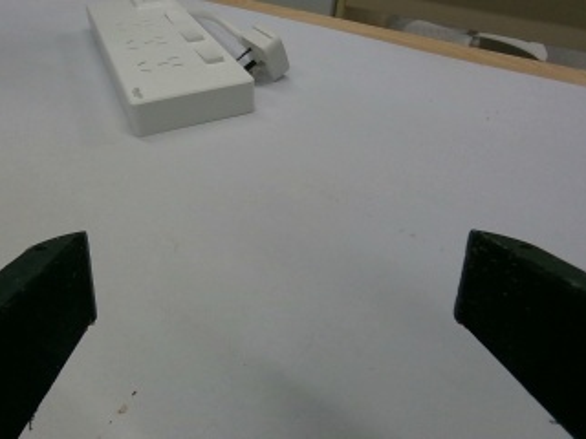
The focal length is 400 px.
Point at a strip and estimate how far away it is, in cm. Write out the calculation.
Pixel: (167, 63)
Opposite edges: (110, 72), (276, 35)
Apparent size = √((276 − 110)² + (72 − 35)²) = 170 px
Physical size ≈ 12.4 cm
Depth = focal length × physical size ÷ apparent size = 400 × 12.4 ÷ 170 = 29.2 cm
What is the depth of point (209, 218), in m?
0.208
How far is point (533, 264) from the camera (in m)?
0.076
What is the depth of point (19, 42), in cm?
37.9
